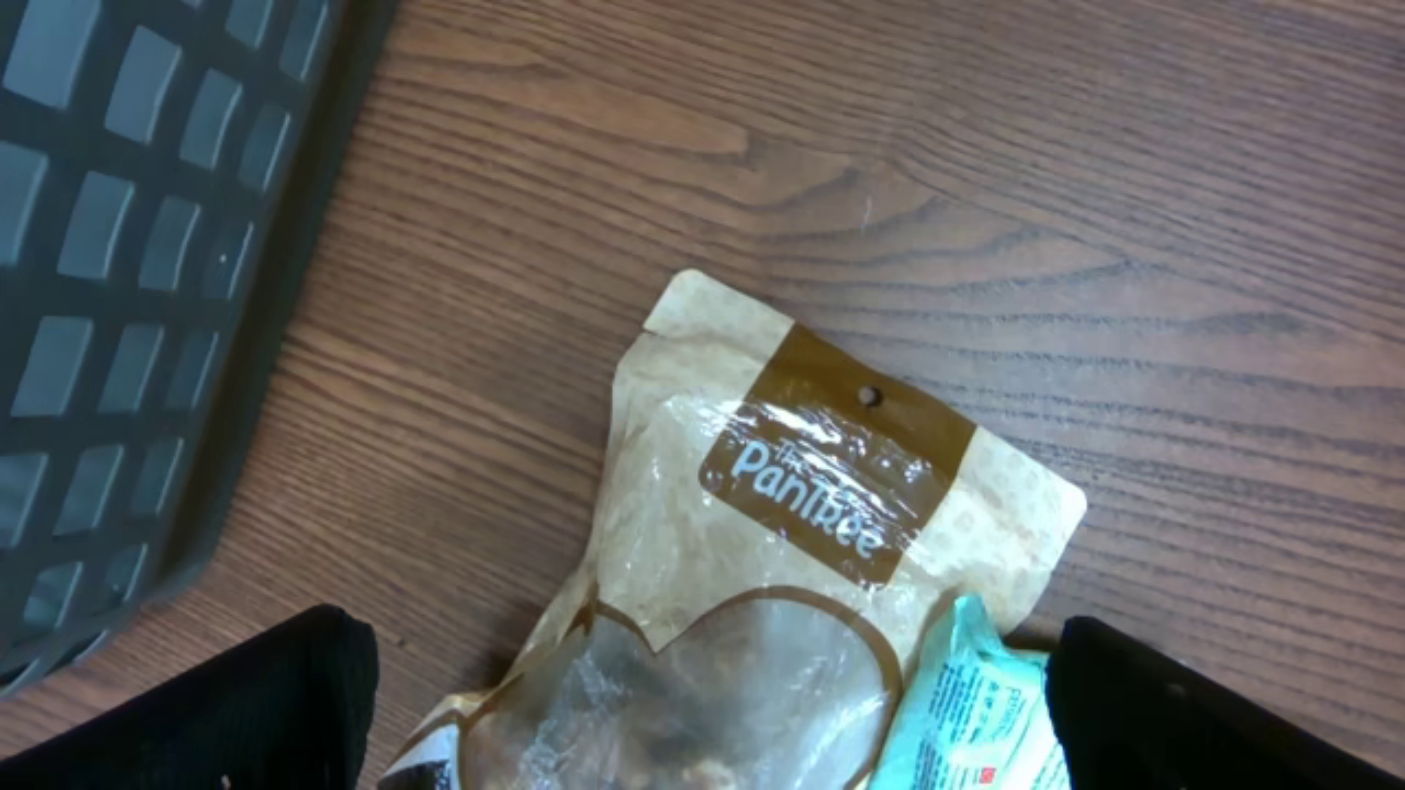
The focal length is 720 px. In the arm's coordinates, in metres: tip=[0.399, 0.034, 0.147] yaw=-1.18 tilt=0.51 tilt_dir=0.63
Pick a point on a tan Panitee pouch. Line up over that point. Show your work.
Tan Panitee pouch: pixel (817, 505)
Going straight down, the gripper lands at: (755, 522)
Gap right in the image ~ 0.018 m
Gap up in the image ~ 0.005 m
Image right, in the arm's axes = (cos(yaw), sin(yaw)) = (cos(-1.18), sin(-1.18)) = (0.381, -0.925)
Image up, in the arm's axes = (-sin(yaw), cos(yaw)) = (0.925, 0.381)
Move = gap right * image right + gap up * image up = 0.018 * (0.381, -0.925) + 0.005 * (0.925, 0.381) = (0.011, -0.015) m
Goal = tip + move = (0.399, 0.034) + (0.011, -0.015) = (0.410, 0.019) m
Distance to move = sqrt(0.011**2 + (-0.015)**2) = 0.019 m
Already lined up (within 0.02 m)? 0.019 < 0.02, so yes
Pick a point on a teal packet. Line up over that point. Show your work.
Teal packet: pixel (973, 738)
Going straight down, the gripper lands at: (755, 522)
Gap right in the image ~ 0.064 m
Gap up in the image ~ -0.060 m
Image right, in the arm's axes = (cos(yaw), sin(yaw)) = (cos(-1.18), sin(-1.18)) = (0.381, -0.925)
Image up, in the arm's axes = (-sin(yaw), cos(yaw)) = (0.925, 0.381)
Move = gap right * image right + gap up * image up = 0.064 * (0.381, -0.925) + (-0.060) * (0.925, 0.381) = (-0.031, -0.082) m
Goal = tip + move = (0.399, 0.034) + (-0.031, -0.082) = (0.368, -0.048) m
Distance to move = sqrt((-0.031)**2 + (-0.082)**2) = 0.088 m
Already lined up (within 0.02 m)? 0.088 >= 0.02, so no
